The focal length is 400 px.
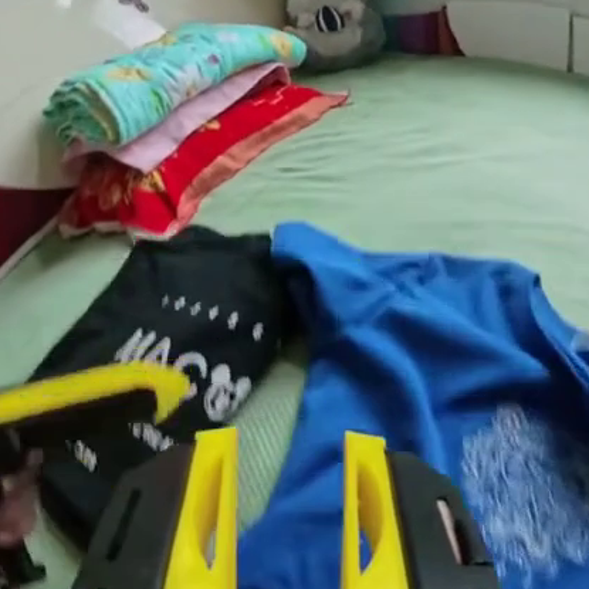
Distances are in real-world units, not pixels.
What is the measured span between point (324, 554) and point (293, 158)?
0.769 metres

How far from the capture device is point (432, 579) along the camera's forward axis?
0.195 feet

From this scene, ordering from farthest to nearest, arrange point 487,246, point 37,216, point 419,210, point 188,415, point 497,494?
point 37,216
point 419,210
point 487,246
point 188,415
point 497,494

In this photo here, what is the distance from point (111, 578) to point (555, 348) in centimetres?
34.6

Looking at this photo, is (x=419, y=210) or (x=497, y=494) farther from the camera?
(x=419, y=210)

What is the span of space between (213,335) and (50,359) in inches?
9.52

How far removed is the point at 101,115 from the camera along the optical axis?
29.59 inches

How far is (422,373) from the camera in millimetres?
337

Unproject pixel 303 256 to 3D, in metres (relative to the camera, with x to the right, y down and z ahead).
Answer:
(0.008, -0.039, 0.411)

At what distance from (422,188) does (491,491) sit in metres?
0.475

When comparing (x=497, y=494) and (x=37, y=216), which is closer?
(x=497, y=494)

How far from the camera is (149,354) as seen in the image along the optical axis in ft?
1.298

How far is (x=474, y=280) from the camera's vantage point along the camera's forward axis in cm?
40.1

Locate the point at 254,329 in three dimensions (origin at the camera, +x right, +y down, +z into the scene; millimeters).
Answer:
(-38, 33, 386)

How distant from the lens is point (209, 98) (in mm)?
884

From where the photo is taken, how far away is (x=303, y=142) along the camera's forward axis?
91.2 centimetres

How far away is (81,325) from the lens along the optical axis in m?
0.479

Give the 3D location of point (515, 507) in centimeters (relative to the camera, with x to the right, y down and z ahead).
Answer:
(16.8, 14.3, 23.6)

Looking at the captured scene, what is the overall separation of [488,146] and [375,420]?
60.4 cm

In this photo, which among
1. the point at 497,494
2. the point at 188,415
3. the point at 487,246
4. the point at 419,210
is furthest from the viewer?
the point at 419,210

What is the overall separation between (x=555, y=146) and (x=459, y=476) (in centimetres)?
68.2

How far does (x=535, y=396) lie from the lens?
0.965 feet
